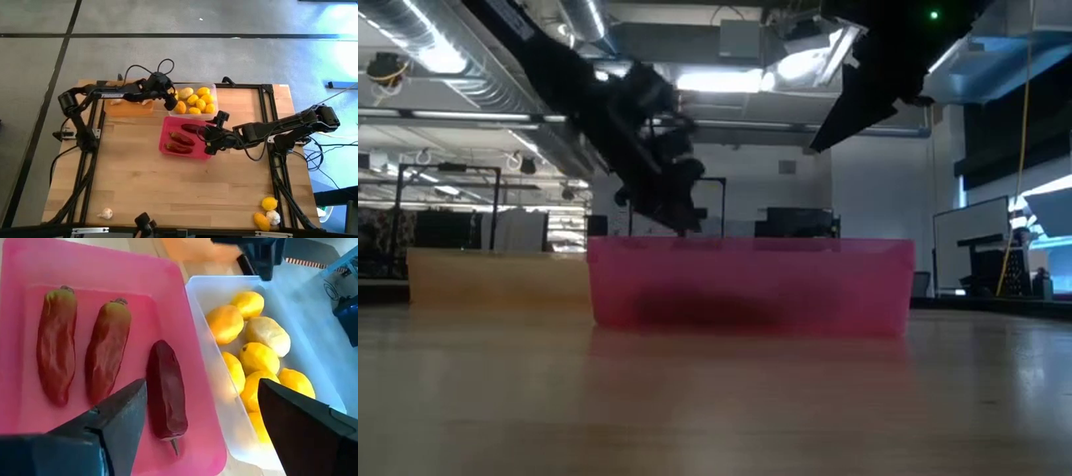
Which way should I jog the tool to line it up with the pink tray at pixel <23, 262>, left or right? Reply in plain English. I'd say left.
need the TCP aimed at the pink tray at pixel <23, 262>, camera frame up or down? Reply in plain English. Up, in the image.
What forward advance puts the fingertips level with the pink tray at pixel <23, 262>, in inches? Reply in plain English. Roughly 6 inches ahead of the tips.
